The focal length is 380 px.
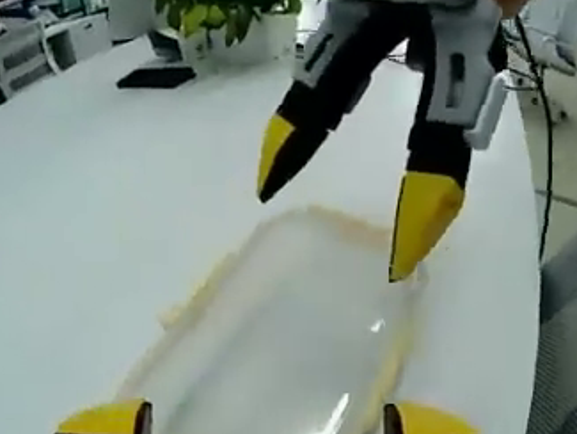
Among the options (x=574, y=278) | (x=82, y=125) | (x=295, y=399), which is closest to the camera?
(x=295, y=399)

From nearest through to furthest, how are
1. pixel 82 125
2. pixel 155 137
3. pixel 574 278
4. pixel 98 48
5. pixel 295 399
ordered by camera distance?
pixel 295 399
pixel 574 278
pixel 155 137
pixel 82 125
pixel 98 48

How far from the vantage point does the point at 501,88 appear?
129 millimetres

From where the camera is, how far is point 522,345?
0.233 metres

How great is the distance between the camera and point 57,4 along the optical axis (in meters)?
3.493

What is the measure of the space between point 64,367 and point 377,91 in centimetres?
58.9

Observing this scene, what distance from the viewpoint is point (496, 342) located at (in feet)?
0.780

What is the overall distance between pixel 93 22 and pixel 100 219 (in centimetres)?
333.0

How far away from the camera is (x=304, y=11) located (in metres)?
1.299

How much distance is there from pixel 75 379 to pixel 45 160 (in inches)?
15.46

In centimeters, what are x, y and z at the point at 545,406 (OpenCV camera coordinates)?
(21.0, 14.7, 22.0)

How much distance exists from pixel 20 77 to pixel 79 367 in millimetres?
3199

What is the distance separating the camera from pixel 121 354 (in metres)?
0.238

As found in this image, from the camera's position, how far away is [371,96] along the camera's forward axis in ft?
1.918

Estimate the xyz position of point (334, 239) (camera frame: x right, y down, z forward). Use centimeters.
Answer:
(4.0, 1.9, 32.8)

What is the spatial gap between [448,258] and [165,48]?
787mm

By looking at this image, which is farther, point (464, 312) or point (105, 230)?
point (105, 230)

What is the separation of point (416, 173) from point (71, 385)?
0.256 metres

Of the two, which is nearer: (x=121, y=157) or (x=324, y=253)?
(x=324, y=253)

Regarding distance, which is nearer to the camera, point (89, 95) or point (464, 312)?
point (464, 312)

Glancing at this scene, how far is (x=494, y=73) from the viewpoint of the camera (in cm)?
12.9

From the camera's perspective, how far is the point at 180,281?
29.4cm

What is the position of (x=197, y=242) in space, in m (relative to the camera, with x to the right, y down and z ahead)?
(-0.081, 0.023, 0.330)
